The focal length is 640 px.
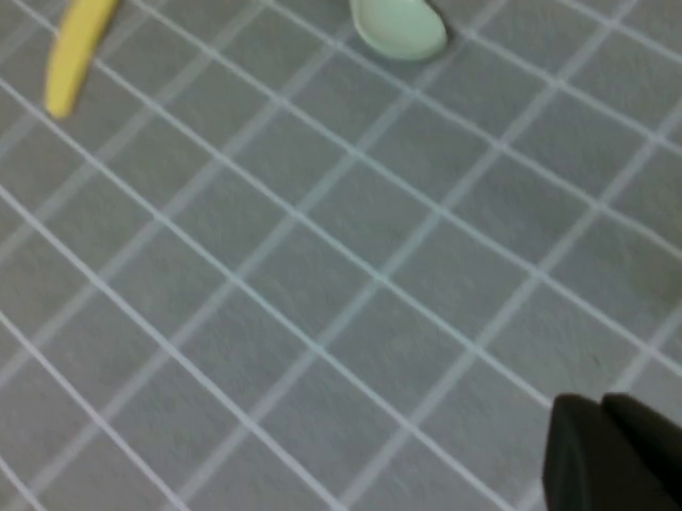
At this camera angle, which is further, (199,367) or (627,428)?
(199,367)

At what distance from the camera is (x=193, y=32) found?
1.072ft

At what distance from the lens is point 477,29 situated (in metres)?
0.301

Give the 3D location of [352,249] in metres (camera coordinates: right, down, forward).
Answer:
(0.006, -0.009, 0.270)

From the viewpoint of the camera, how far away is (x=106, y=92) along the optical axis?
32.2 cm

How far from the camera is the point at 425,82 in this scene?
11.59 inches

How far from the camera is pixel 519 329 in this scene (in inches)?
9.75

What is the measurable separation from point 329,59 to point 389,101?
0.039m

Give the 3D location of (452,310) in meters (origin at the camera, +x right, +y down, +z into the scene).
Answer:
(0.045, 0.016, 0.255)

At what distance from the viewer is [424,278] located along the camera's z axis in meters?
0.261

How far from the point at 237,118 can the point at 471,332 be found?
0.148m

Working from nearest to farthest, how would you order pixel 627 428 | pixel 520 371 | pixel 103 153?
pixel 627 428 → pixel 520 371 → pixel 103 153

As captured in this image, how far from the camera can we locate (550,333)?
24.5cm

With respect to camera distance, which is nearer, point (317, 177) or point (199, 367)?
point (199, 367)

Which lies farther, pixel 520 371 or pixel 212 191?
pixel 212 191

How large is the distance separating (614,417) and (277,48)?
0.851 feet

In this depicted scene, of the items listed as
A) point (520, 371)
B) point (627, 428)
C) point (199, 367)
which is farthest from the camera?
point (199, 367)

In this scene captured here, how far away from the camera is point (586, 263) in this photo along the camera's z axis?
25.3 cm

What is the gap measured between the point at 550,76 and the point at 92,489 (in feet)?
0.840

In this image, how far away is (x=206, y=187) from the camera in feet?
0.961

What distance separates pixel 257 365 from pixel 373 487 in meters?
0.065

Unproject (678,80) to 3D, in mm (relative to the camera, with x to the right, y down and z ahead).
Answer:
(143, -81, 275)

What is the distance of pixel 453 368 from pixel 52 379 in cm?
16.5
